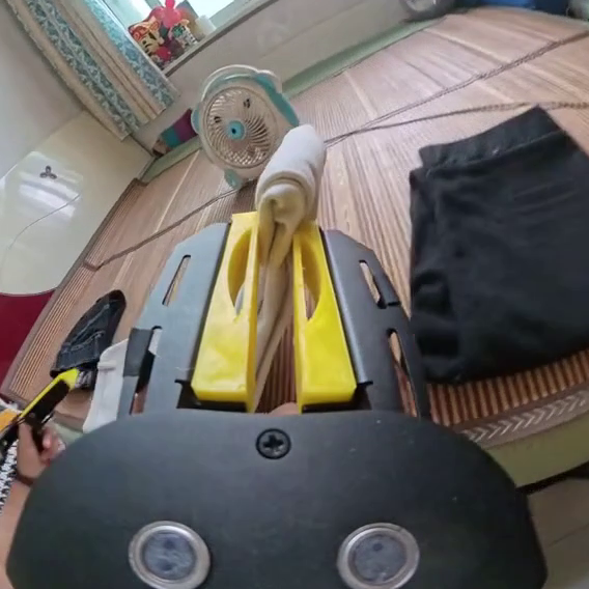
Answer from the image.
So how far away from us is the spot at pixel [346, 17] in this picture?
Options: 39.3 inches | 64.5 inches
39.3 inches
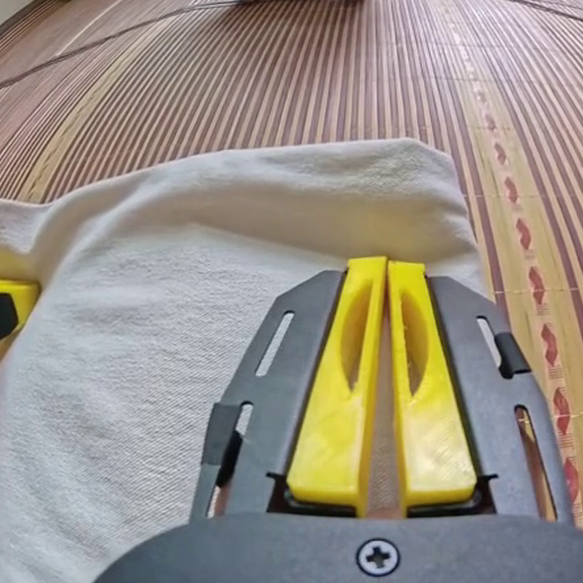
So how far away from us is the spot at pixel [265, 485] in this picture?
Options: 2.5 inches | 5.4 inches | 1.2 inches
2.5 inches
